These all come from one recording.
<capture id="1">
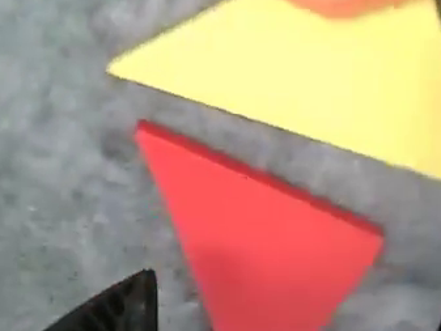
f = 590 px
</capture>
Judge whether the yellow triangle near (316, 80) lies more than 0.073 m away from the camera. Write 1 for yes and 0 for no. 1
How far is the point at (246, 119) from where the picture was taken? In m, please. The camera is 0.15 m from the point at (246, 119).
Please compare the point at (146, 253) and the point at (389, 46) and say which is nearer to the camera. That would be the point at (389, 46).
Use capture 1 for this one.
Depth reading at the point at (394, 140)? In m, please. 0.15 m or so.
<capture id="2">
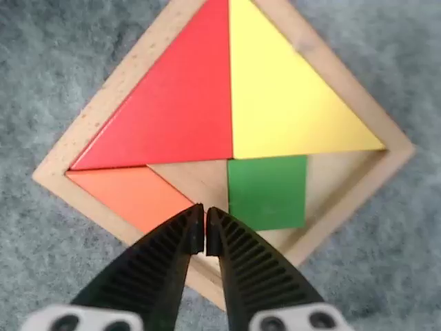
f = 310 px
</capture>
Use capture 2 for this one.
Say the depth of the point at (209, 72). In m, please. Roughly 0.13 m from the viewpoint.
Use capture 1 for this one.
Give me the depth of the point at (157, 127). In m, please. Somewhere near 0.15 m.
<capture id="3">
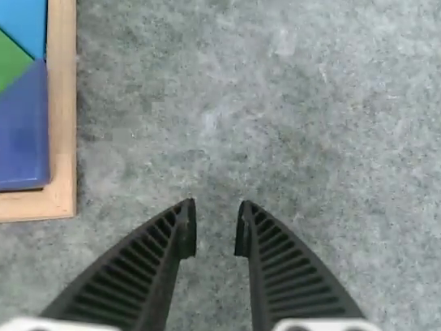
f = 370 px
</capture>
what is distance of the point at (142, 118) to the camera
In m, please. Roughly 0.16 m from the viewpoint.
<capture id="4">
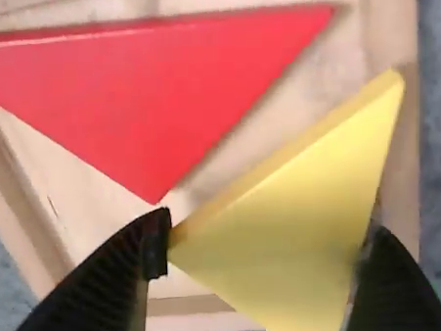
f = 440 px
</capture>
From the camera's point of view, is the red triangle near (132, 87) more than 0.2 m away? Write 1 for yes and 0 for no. 0
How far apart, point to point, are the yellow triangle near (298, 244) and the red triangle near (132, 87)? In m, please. About 0.06 m.
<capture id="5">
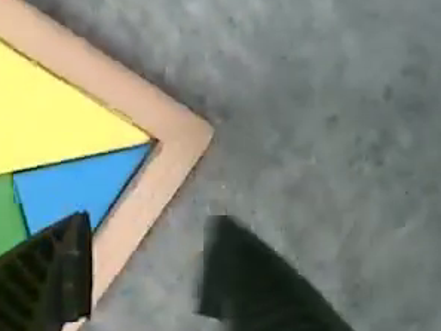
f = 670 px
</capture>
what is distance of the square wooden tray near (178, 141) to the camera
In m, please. Around 0.17 m.
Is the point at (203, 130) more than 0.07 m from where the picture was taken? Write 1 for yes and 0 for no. 1
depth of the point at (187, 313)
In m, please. Around 0.20 m.
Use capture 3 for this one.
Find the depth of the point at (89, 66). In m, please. 0.16 m.
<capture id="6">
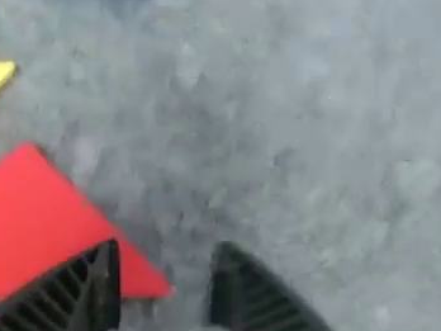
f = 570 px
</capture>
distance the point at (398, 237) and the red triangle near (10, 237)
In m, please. My estimate is 0.16 m.
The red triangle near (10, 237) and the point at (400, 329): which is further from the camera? Probably the point at (400, 329).
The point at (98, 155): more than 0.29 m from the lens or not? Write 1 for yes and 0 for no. 0
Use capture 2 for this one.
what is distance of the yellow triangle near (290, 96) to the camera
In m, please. The yellow triangle near (290, 96) sits about 0.13 m away.
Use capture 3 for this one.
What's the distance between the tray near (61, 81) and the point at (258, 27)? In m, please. roughly 0.10 m
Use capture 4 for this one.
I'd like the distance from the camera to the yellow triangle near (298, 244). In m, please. I'd estimate 0.11 m.
